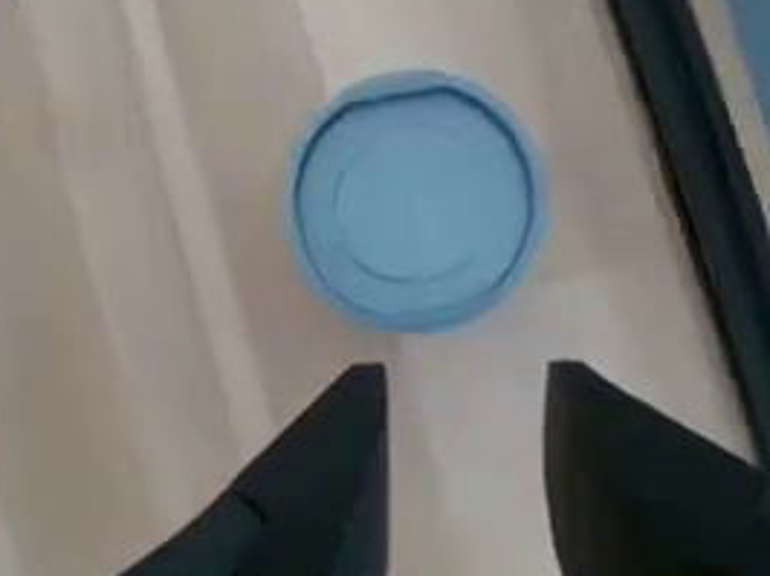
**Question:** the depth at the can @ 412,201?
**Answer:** 9.1 in.

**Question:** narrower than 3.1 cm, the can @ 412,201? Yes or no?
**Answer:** No.

